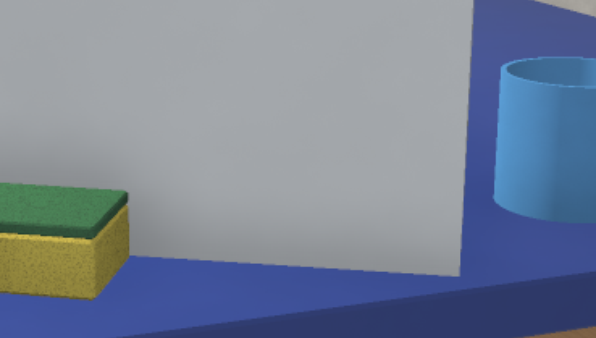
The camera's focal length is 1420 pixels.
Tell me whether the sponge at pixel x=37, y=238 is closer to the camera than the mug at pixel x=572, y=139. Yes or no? yes
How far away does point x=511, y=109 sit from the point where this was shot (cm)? approx. 80.1 cm
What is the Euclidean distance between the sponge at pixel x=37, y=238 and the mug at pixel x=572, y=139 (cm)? approx. 30.1 cm
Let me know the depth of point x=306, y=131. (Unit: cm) approx. 69.8 cm
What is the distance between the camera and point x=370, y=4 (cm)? approx. 67.7 cm
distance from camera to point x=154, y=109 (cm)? approx. 70.5 cm
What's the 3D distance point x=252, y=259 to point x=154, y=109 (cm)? approx. 9.1 cm
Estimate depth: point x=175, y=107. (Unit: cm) approx. 70.3 cm
